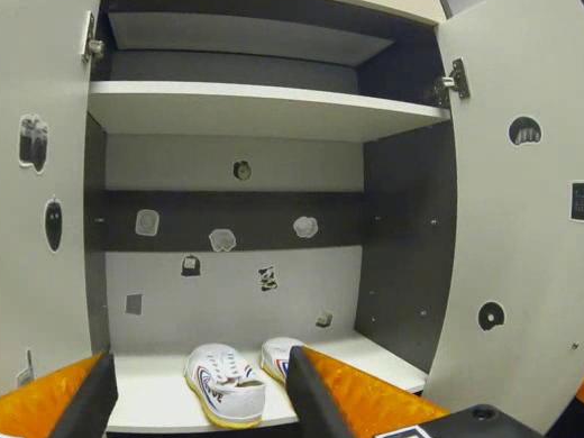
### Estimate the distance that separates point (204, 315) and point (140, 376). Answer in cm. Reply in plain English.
The direct distance between point (204, 315) and point (140, 376) works out to 19.1 centimetres.

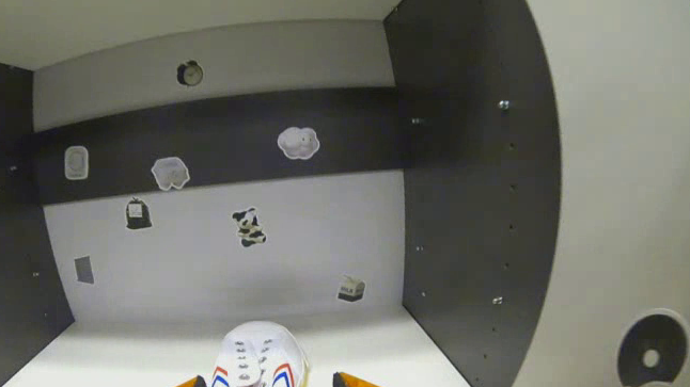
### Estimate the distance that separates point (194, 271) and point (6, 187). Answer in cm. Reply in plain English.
The direct distance between point (194, 271) and point (6, 187) works out to 28.1 centimetres.

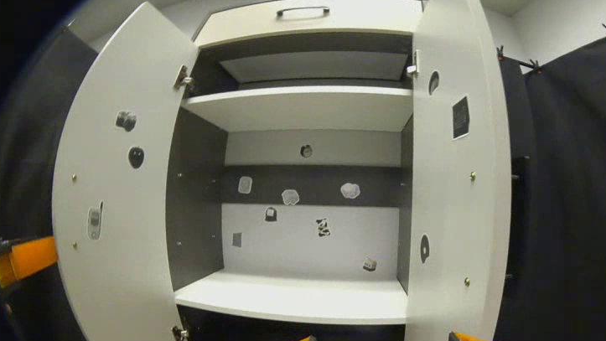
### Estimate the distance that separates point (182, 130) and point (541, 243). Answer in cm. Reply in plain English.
The direct distance between point (182, 130) and point (541, 243) works out to 117.0 centimetres.

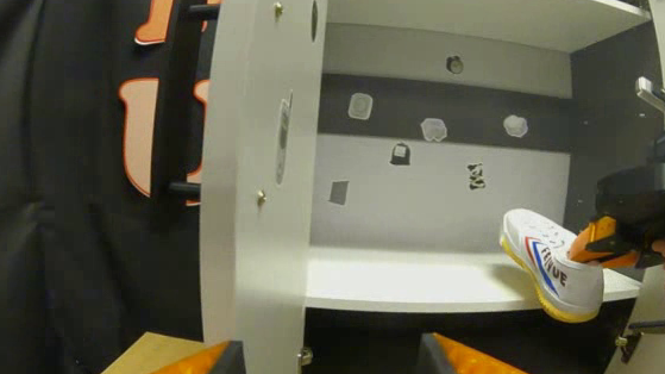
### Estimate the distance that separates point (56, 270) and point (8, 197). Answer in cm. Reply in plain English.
The direct distance between point (56, 270) and point (8, 197) works out to 23.7 centimetres.

